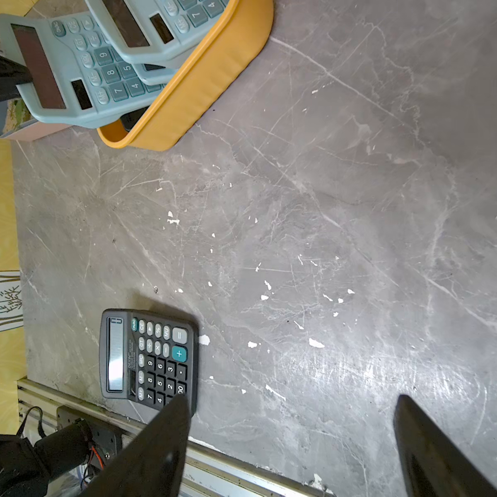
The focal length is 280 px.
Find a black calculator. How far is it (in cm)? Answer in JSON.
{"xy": [147, 342], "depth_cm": 37.5}
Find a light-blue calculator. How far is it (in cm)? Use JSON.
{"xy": [86, 87], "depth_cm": 29.1}
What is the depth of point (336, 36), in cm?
26.2
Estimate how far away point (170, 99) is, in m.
0.283
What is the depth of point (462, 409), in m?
0.221
